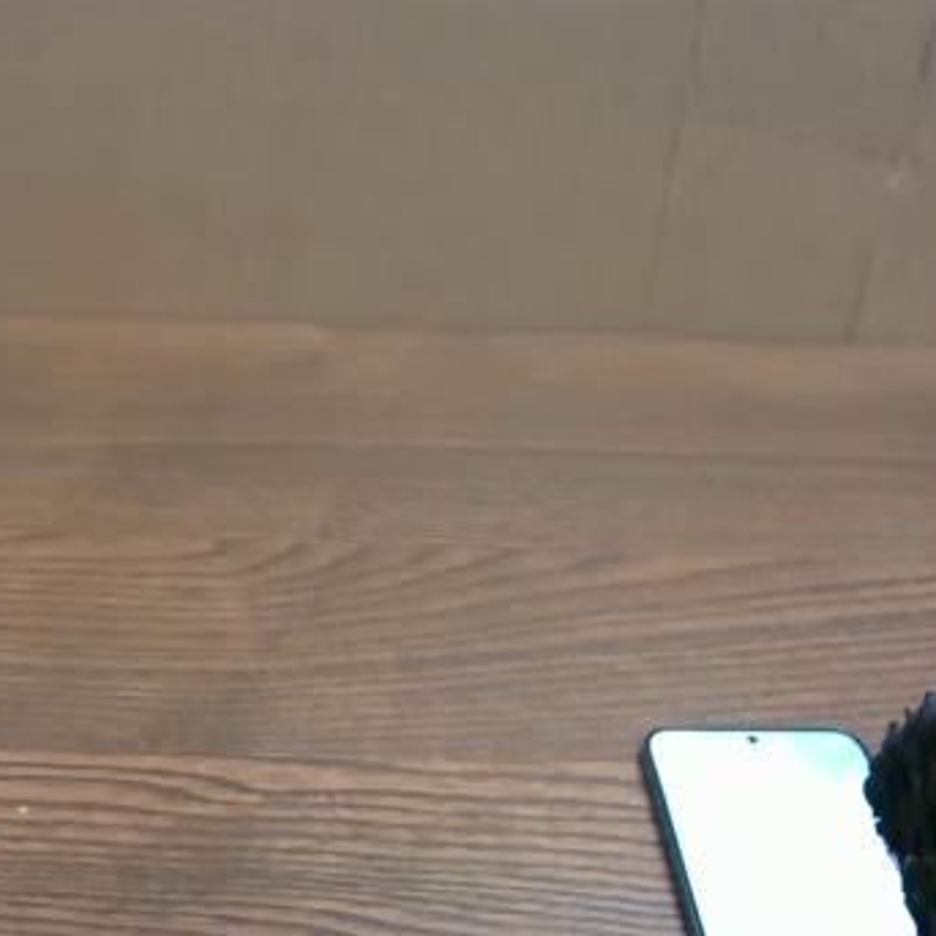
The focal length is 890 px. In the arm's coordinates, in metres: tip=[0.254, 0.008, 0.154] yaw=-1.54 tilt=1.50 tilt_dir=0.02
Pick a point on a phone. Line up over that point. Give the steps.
Phone: at (787, 871)
Spot straight below the gripper: below the image
Offset right in the image: about 0.123 m
Offset up in the image: about 0.098 m
Image right, in the arm's axes = (cos(yaw), sin(yaw)) = (cos(-1.54), sin(-1.54)) = (0.031, -1.000)
Image up, in the arm's axes = (-sin(yaw), cos(yaw)) = (1.000, 0.031)
Move = offset right * image right + offset up * image up = 0.123 * (0.031, -1.000) + 0.098 * (1.000, 0.031) = (0.102, -0.120) m
Target = tip + move = (0.254, 0.008) + (0.102, -0.120) = (0.356, -0.112) m
Distance to move = sqrt(0.102^2 + (-0.120)^2) = 0.157 m
Lined up to begin with (within 0.02 m)? 0.157 >= 0.02, so no
